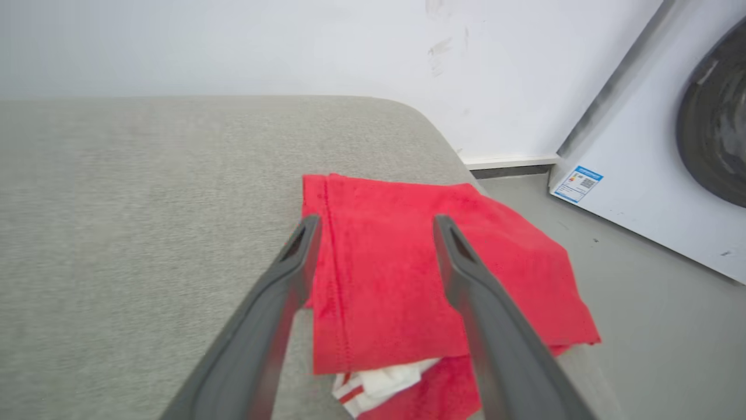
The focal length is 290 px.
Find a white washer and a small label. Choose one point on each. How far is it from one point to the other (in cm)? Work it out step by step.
White washer: pixel (671, 174), depth ≈ 67.8 cm
Small label: pixel (578, 182), depth ≈ 80.3 cm
Difference across the image ≈ 15.5 cm
Depth difference = 80.3 - 67.8 = 12.5 cm
Distance = √(difference across the image² + depth difference²) = √(15.5² + 12.5²) = 19.9 cm
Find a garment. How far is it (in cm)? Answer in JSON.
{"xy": [397, 275], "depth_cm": 19.4}
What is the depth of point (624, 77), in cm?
65.8
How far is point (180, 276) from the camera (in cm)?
18.3
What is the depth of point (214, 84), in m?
0.494
